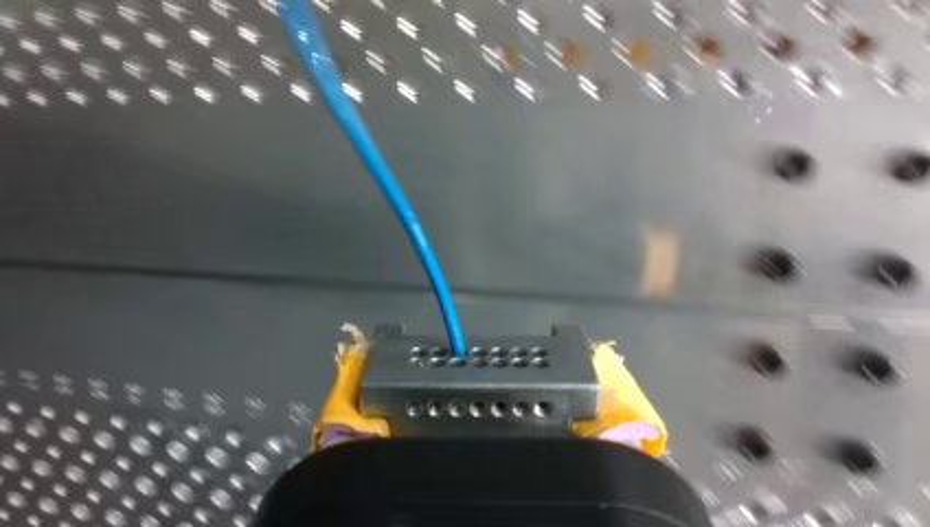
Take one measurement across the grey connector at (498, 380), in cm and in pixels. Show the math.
Actual span ≈ 4.1 cm
Edge pixels: (363, 380), (595, 380)
Span in the image = 595 - 363 = 232 px
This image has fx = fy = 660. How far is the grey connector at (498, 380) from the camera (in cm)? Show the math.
Depth = focal length × actual span / span in the image = 660 × 4.1 / 232 = 11.7 cm
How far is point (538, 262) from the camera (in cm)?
22.0
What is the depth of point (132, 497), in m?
0.300
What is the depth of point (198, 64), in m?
0.241
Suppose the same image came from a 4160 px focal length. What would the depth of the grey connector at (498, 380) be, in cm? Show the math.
Depth = focal length × actual span / span in the image = 4160 × 4.1 / 232 = 73.5 cm
